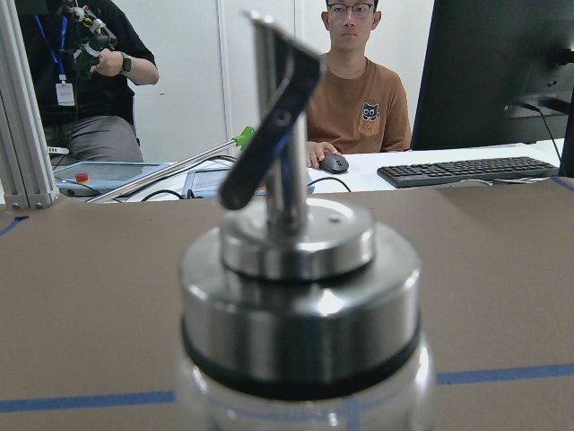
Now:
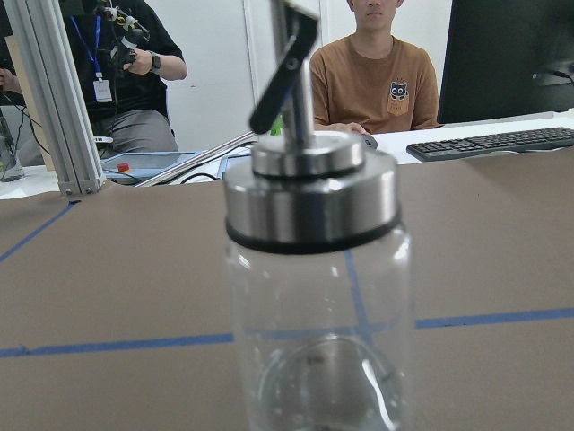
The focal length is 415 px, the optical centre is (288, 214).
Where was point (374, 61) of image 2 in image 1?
[347, 81]
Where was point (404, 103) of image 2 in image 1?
[375, 124]
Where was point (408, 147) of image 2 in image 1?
[379, 170]
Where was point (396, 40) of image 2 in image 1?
[370, 62]
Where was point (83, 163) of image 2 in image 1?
[34, 175]
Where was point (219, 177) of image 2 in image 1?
[184, 194]
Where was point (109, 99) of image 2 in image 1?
[72, 103]
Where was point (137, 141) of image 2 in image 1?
[99, 149]
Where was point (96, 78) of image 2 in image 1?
[59, 81]
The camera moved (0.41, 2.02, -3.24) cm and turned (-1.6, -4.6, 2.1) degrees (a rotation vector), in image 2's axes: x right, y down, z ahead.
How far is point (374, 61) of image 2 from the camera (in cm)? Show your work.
In image 1: (347, 81)
Lens distortion: small
With the camera's turn undone = (347, 81) rotated by (1.6, 4.6, -2.1) degrees = (377, 63)
Shift in x = 377 - 374 = 3 px, too small to triangulate
Estimated depth ~ 148.2 cm
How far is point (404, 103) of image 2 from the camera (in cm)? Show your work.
In image 1: (375, 124)
Lens distortion: small
With the camera's turn undone = (375, 124) rotated by (1.6, 4.6, -2.1) degrees = (407, 106)
Shift in x = 407 - 404 = 3 px, too small to triangulate
Estimated depth ~ 150.2 cm
